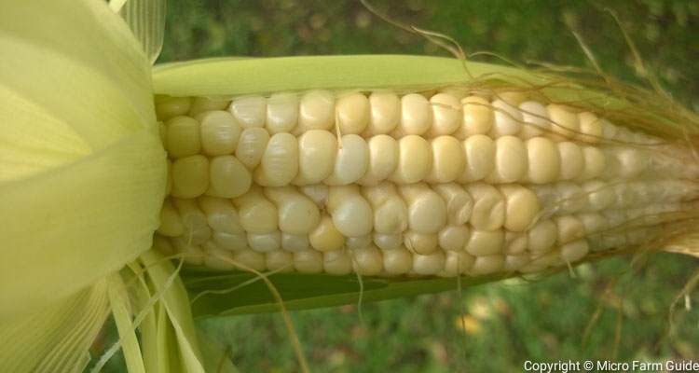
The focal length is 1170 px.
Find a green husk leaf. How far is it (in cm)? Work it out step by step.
Location: (350, 77)
Edge pixels: (153, 74), (619, 103)
Size in the image = √((619 − 153)² + (103 − 74)²) = 467 px
Real size ≈ 11.6 cm
Distance = focal length × real size ÷ size in the image = 1170 × 11.6 ÷ 467 = 29.1 cm
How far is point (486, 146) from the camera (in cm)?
28.5
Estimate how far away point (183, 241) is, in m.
0.283
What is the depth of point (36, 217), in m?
0.231
